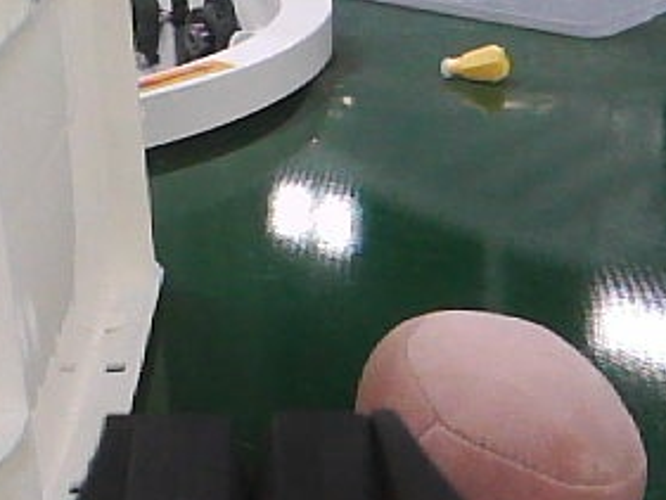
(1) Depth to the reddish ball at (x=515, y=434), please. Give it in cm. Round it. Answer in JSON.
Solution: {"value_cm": 31}
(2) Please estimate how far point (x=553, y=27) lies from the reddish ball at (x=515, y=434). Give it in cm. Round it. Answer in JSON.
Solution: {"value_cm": 67}
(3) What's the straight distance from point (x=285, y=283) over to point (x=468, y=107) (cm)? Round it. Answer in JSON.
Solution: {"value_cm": 27}
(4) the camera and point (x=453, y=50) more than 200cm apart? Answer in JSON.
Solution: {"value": false}
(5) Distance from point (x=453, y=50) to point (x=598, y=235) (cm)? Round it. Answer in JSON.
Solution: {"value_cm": 34}
